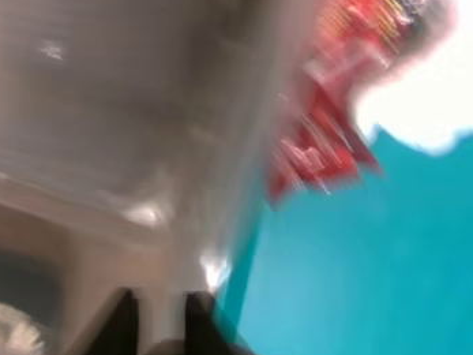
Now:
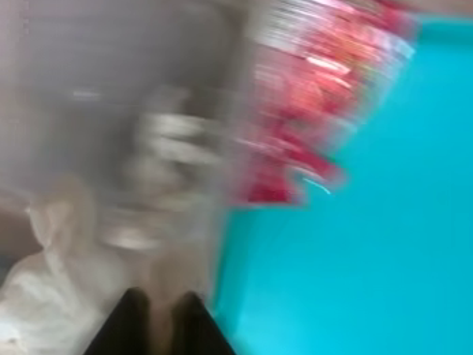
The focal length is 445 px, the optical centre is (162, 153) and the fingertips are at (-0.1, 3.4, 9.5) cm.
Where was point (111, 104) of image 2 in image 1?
[89, 63]
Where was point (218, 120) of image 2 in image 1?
[230, 86]
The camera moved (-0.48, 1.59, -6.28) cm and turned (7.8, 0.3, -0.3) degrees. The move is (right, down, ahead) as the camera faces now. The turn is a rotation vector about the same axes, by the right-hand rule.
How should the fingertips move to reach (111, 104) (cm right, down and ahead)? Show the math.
Same point in image 1: (89, 63)
Lens distortion: small
With the camera's turn undone = (89, 63) rotated by (-7.8, -0.3, 0.3) degrees = (88, 124)
Parallax in x = 88 - 111 = -23 px
Pixels from centre = 88 - 162 = -74 px
Depth = (focal length * move right - pixels from centre * move ahead) / parallax = (445 * (-0.48) - (-74) * (-6.28)) / (-23) = (-213.6 - 464.72) / (-23) = -678.32 / (-23) = 29.5 cm
Right of the camera = (x - centre x) * depth / focal length = (111 - 162) * 29.5 / 445 = -3.4 cm
Down from the camera = (y - centre y) * depth / focal length = (104 - 153) * 29.5 / 445 = -3.2 cm
Offset = (right, down, depth) - fingertips = (-3.4, -3.2, 29.5) - (-0.1, 3.4, 9.5) = (-3.3, -6.6, 20.0) cm
Would the fingertips close on that exact spot? no
